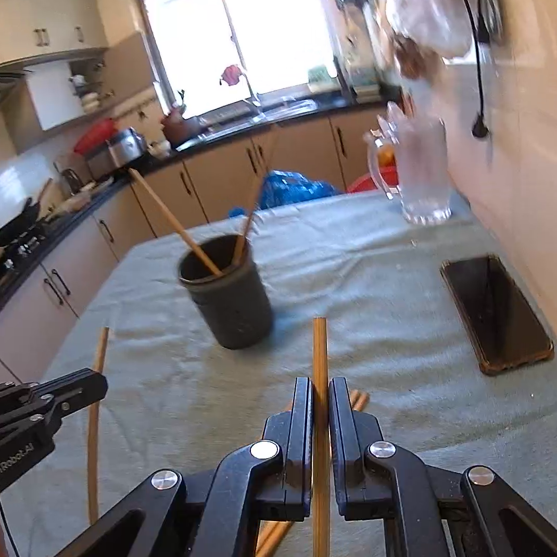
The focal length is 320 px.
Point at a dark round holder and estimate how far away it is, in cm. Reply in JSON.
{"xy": [232, 302], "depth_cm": 29.8}
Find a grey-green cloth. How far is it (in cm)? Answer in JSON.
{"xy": [186, 400], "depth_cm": 29.8}
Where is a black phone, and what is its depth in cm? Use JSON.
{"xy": [509, 337], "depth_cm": 25.7}
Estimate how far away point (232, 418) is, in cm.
27.3
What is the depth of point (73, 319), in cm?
100.0
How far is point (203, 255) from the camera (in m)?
0.320
